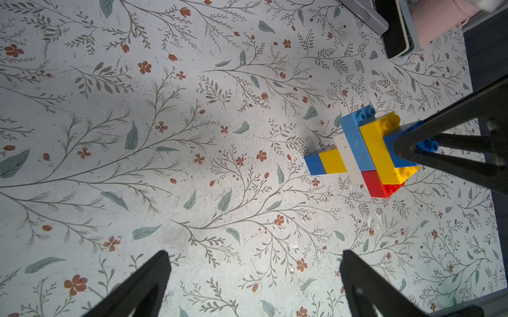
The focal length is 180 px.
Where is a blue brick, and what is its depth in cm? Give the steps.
Location: (362, 117)
Edge pixels: (357, 110), (357, 165)
Apparent span = 165 - 110 = 55 px
Physical span: about 5.8 cm
Distance from the camera = focal length * physical span / apparent span = 180 * 5.8 / 55 = 19.0 cm
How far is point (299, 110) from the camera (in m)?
0.31
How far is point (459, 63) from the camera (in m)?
0.50
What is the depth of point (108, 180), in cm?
21.0
